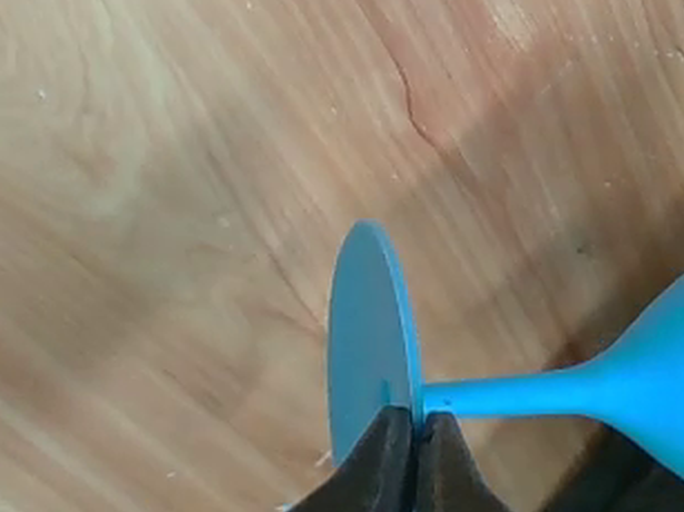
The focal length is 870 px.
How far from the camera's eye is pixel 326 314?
0.248 m

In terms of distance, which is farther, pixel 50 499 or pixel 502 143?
pixel 502 143

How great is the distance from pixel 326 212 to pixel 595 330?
0.129 m

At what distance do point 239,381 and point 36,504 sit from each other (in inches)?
2.26

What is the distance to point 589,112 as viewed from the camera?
0.948 feet

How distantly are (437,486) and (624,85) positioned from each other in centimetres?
22.8

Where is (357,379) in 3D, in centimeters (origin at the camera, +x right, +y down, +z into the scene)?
(0.4, 2.6, 18.2)

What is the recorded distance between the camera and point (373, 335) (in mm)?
171

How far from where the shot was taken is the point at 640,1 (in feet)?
0.956

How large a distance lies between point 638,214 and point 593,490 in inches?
4.12

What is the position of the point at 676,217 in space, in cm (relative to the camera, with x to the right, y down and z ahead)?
(13.0, -1.6, 32.7)

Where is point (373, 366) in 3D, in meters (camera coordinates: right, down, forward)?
(0.006, 0.022, 0.170)

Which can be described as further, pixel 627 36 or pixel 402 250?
pixel 627 36

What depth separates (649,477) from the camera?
0.920ft

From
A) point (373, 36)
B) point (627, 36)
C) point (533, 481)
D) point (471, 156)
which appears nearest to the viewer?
point (373, 36)

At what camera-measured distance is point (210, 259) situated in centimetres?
22.6

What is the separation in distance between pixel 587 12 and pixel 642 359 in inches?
5.59

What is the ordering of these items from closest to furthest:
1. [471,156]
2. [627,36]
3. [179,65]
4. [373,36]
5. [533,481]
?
[179,65] < [373,36] < [471,156] < [627,36] < [533,481]

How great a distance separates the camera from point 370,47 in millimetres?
239

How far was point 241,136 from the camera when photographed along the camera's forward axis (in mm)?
224

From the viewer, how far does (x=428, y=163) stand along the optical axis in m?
0.258

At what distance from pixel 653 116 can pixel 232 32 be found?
0.165 m

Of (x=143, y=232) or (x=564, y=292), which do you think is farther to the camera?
(x=564, y=292)
